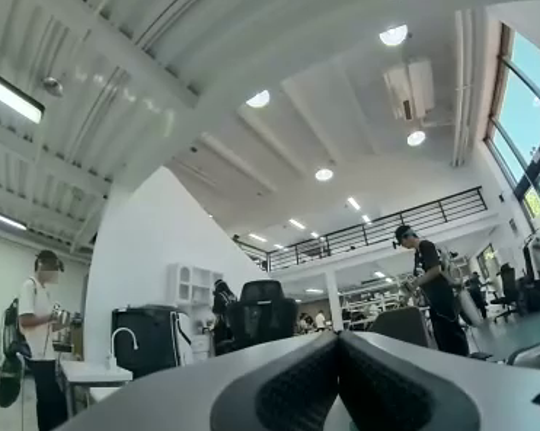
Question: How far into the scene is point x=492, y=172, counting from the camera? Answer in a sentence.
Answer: In camera coordinates, point x=492, y=172 has a depth of 360.2 cm.

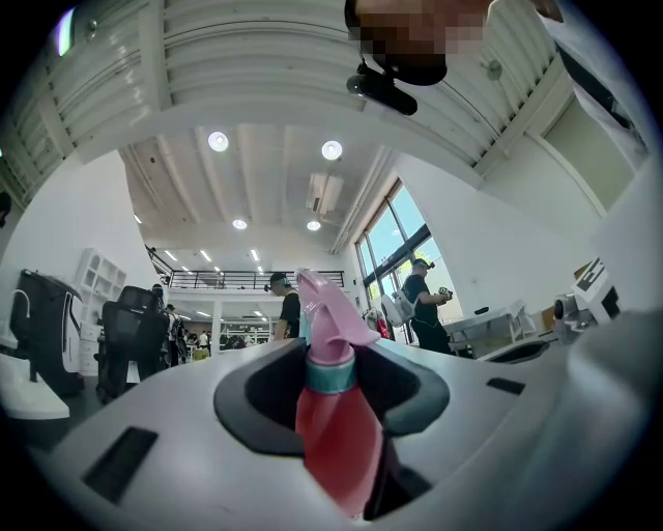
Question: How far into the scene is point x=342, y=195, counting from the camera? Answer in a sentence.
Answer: In camera coordinates, point x=342, y=195 has a depth of 573.3 cm.

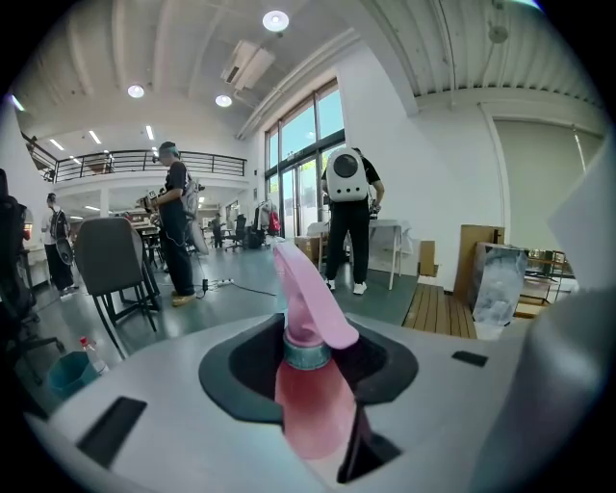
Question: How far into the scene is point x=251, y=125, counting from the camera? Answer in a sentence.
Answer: In camera coordinates, point x=251, y=125 has a depth of 446.9 cm.

